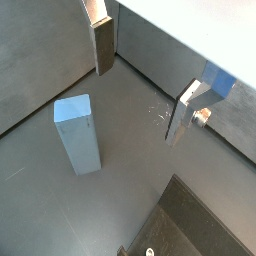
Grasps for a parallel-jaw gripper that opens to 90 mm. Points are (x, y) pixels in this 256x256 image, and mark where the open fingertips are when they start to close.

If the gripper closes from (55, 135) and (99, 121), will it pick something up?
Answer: Yes

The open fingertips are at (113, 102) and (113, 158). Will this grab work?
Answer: No

